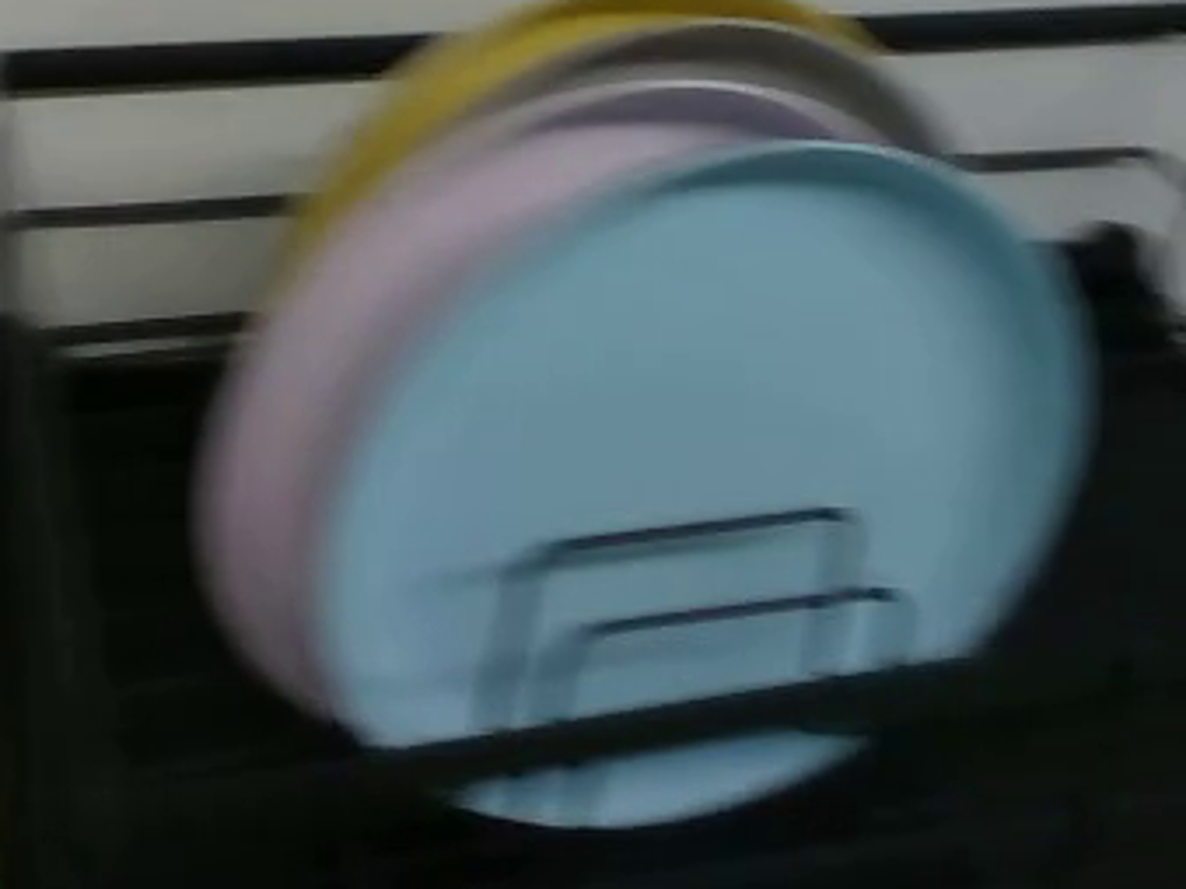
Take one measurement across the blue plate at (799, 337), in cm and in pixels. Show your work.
True span ≈ 19.4 cm
Edge pixels: (336, 486), (1085, 362)
Span in pixels = √((1085 - 336)² + (486 - 362)²) = 759 px
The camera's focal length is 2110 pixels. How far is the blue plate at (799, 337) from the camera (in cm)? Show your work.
Distance from the camera = focal length × true span / span in pixels = 2110 × 19.4 / 759 = 53.9 cm
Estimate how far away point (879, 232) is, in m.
0.52
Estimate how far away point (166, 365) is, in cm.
67.3
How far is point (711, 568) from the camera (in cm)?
54.6
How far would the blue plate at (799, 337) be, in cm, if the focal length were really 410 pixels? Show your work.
Distance from the camera = focal length × true span / span in pixels = 410 × 19.4 / 759 = 10.5 cm
